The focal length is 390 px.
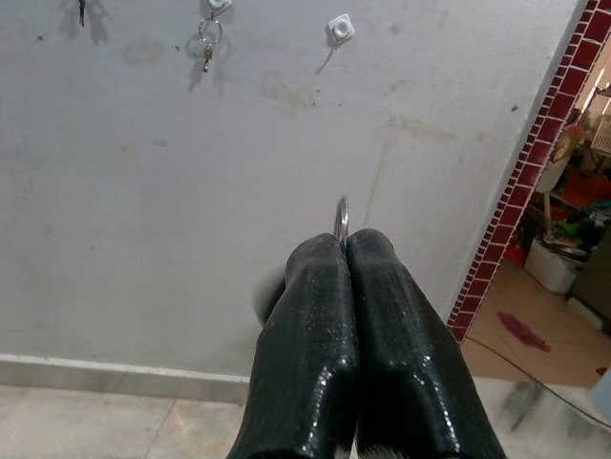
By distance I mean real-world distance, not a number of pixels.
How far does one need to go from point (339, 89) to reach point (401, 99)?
137mm

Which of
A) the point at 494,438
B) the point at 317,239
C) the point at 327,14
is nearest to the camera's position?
the point at 494,438

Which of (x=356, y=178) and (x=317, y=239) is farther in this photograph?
(x=356, y=178)

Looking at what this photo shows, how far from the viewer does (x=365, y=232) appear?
9.2cm

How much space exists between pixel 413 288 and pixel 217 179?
802 mm

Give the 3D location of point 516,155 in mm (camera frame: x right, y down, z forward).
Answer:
(479, -154, 862)

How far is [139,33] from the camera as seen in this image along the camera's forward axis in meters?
0.717

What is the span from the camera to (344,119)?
2.680ft

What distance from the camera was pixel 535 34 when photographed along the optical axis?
79.8cm

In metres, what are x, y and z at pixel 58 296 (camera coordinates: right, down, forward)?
(-0.565, 0.169, 0.892)

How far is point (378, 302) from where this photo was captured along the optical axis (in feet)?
0.214

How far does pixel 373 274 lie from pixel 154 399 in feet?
3.659

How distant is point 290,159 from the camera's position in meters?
0.835

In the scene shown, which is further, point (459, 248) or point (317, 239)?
point (459, 248)

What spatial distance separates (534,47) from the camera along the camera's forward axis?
0.806 meters

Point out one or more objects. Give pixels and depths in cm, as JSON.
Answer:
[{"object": "small white square hook", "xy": [339, 27], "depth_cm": 75.2}]

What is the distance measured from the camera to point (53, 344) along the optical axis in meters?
0.937

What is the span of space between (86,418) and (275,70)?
0.913 metres
